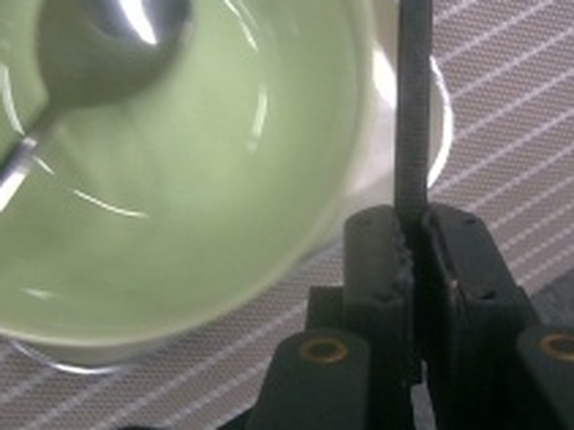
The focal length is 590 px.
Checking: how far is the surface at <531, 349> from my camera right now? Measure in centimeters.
6.7 centimeters
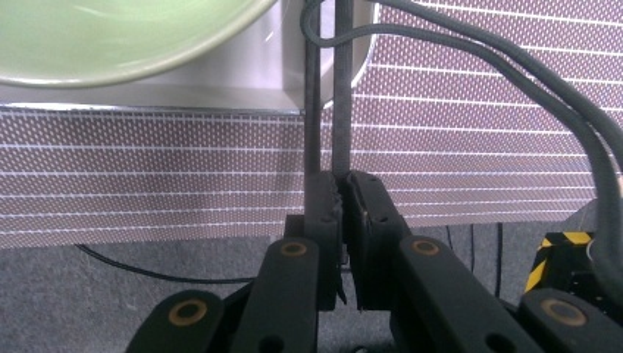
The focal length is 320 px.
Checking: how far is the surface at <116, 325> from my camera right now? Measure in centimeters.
84.5 centimeters
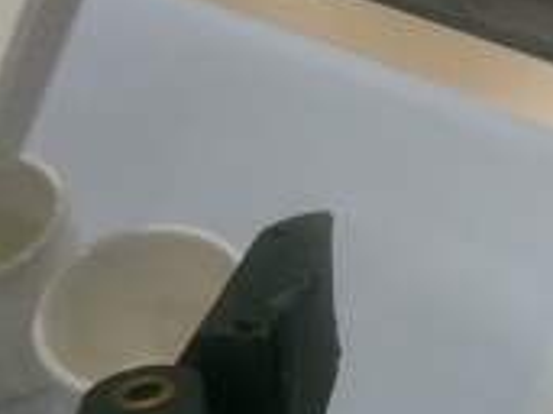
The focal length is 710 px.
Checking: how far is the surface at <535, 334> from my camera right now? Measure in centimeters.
27.8 centimeters
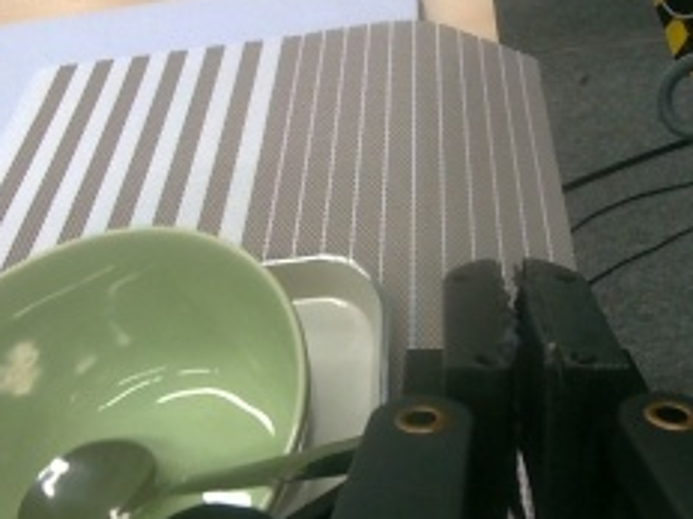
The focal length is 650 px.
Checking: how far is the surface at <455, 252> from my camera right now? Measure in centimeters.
26.5 centimeters
